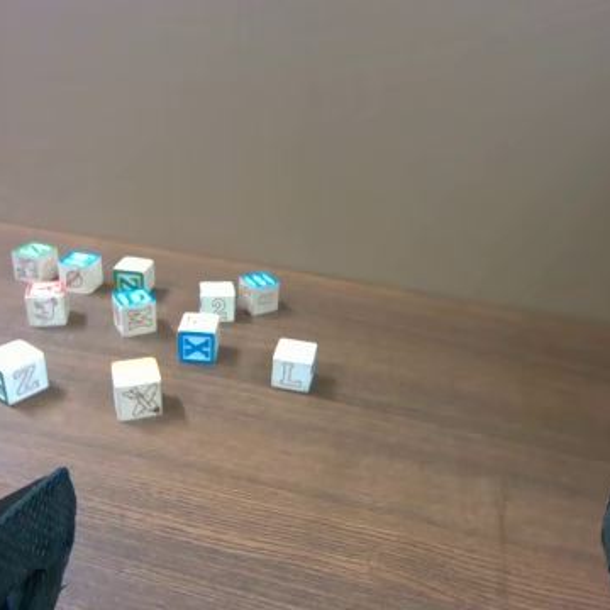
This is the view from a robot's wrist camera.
Suppose a hand presses on the camera-view left side of the blue-faced cube near <197, 332> and shoves it sideways; will the blue-faced cube near <197, 332> go away from the gripper or toward the gripper?
Answer:
toward the gripper
Which side of the photo is the blue-faced cube near <197, 332> on, right or left?
Answer:
left
